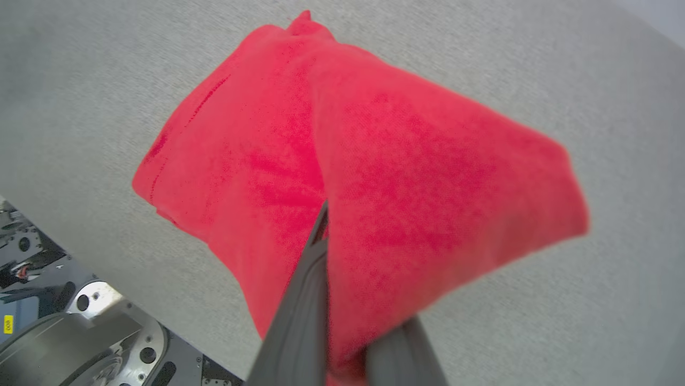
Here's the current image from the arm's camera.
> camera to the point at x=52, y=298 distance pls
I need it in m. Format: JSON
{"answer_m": 0.433}
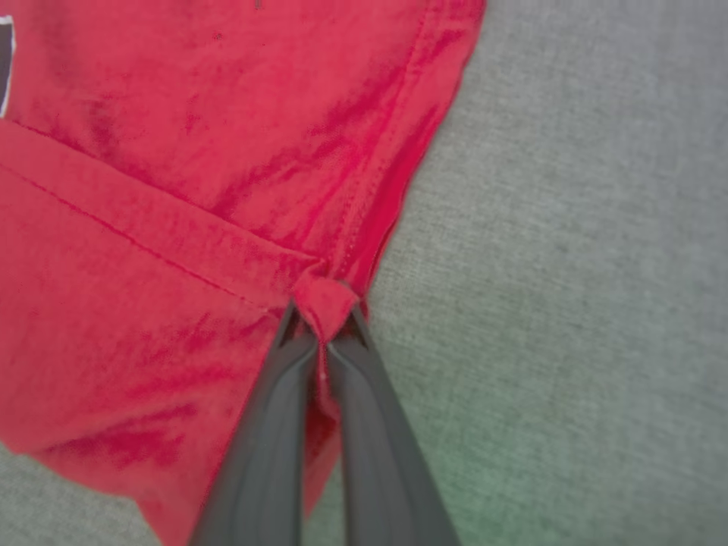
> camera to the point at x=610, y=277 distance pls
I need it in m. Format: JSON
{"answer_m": 0.111}
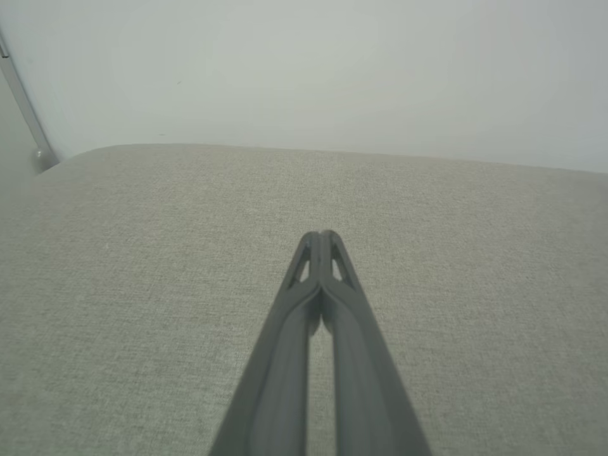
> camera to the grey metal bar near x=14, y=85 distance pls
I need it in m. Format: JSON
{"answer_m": 0.675}
